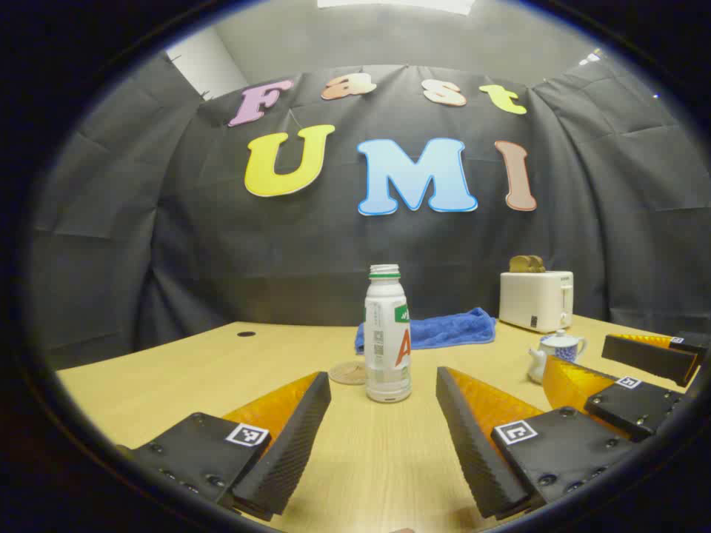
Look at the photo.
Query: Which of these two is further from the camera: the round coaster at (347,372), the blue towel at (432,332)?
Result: The blue towel is further.
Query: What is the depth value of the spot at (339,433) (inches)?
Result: Roughly 8.2 inches.
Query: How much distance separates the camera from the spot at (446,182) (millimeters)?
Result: I'd say 655 millimeters.
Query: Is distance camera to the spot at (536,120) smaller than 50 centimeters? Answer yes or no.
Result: No.
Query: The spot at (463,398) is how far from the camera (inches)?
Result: Close to 3.5 inches.
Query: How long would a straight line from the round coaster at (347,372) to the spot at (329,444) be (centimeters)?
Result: Looks like 20.1 centimeters.
